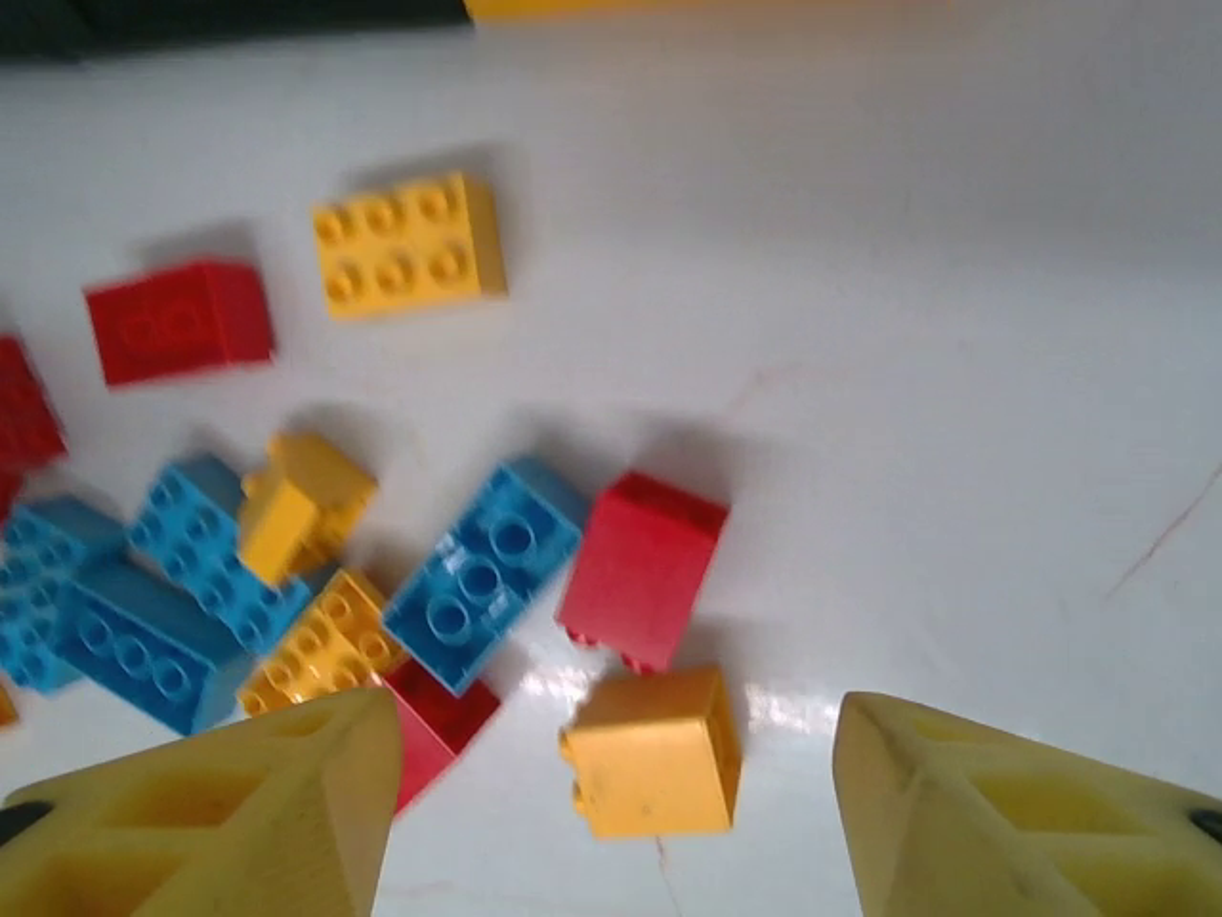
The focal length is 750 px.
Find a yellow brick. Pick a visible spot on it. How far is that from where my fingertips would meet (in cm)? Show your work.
Where the fingertips would meet: at (618, 727), depth ≈ 9.4 cm
Yellow brick: at (650, 755), depth ≈ 19.2 cm
Forward = object depth − fingertip depth = 19.2 − 9.4 = 9.8 cm
Right of the fingertips ≈ 1.0 cm
Down from the fingertips ≈ 4.3 cm
Straight-line distance = √(forward² + right² + down²) = √(9.8² + 1.0² + 4.3²) = 10.7 cm
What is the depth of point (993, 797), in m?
0.070
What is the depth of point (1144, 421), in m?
0.180
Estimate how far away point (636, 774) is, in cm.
19.4
